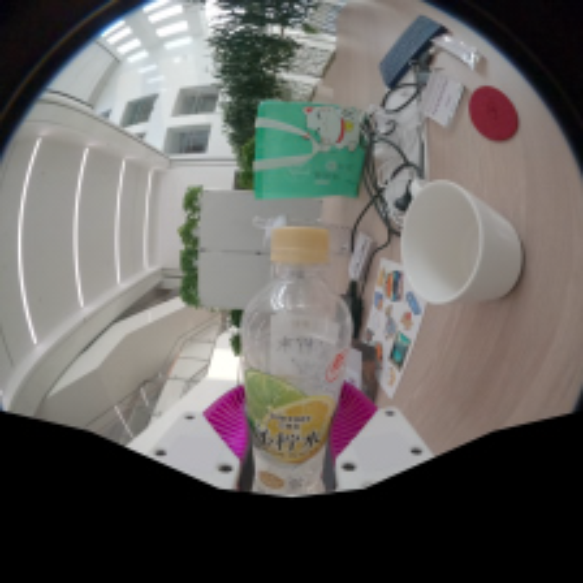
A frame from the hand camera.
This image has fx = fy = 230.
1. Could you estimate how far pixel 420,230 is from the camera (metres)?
0.163m.
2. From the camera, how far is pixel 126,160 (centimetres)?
459.5cm.
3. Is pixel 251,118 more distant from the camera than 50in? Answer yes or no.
Yes.
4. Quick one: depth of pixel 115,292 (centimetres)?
522.5cm.
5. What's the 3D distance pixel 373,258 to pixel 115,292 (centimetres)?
719.8cm.
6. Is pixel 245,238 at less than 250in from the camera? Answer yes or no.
Yes.
